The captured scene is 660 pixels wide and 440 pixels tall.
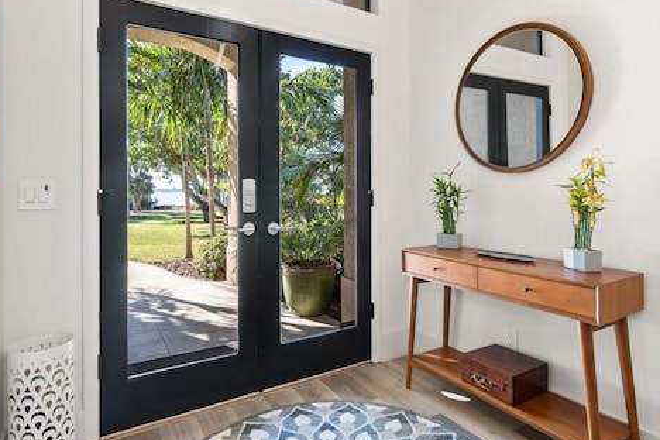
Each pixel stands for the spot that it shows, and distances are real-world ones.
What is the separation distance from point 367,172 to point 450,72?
0.86 metres

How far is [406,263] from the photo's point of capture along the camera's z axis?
8.35 feet

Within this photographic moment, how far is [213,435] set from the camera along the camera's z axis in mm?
2110

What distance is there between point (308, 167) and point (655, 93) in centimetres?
181

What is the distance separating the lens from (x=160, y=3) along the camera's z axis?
210cm

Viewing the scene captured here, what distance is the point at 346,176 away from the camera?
284 centimetres

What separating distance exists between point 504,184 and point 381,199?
2.84 feet

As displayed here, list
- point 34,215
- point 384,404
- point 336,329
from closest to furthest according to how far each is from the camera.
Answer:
point 34,215 < point 384,404 < point 336,329

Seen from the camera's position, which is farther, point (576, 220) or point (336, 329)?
point (336, 329)

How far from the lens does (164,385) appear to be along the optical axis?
223 centimetres

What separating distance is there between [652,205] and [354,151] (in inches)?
66.8

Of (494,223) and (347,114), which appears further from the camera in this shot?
(347,114)

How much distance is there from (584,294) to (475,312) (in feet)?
3.40

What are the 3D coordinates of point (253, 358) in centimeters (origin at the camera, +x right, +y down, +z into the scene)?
(-44, 80, 248)

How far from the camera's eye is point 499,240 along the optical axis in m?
2.36

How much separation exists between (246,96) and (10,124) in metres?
1.10

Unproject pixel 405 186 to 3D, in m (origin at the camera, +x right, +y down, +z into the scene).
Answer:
(0.56, -0.25, 3.03)

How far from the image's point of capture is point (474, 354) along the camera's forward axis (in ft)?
7.30

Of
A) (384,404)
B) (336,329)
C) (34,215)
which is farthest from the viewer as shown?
(336,329)

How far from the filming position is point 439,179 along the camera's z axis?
2.68 meters

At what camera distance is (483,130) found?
2408 millimetres

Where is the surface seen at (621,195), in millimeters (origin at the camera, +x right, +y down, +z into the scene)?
(1291, -111, 1790)
